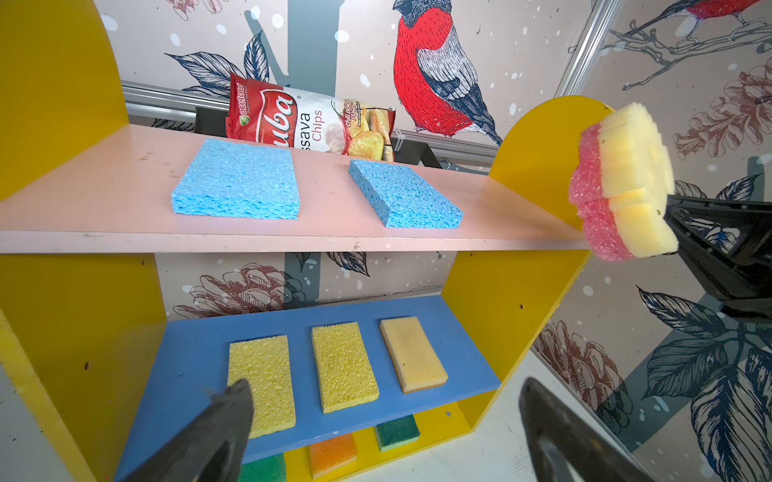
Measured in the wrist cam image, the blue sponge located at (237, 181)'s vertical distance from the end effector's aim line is 0.031 meters up.
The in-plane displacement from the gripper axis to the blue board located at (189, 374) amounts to 0.250 meters left and 0.220 meters down.
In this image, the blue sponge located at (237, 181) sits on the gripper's left.
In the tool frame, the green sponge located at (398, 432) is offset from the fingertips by 0.027 meters right, 0.396 meters down and 0.207 meters forward.
